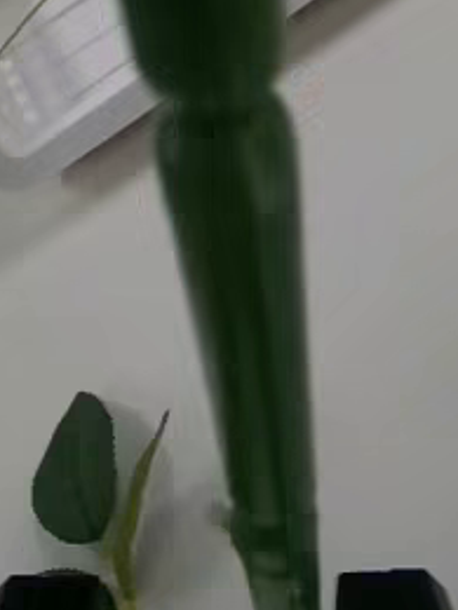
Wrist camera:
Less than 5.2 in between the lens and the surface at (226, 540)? No.
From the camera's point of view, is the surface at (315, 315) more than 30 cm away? Yes.
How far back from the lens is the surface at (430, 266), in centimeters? About 35.9 cm from the camera.
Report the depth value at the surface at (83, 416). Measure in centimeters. It's roughly 38.0 cm from the lens.
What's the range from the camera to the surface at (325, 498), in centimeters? I'd estimate 32.3 cm.
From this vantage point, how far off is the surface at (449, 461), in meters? 0.311 m, roughly.
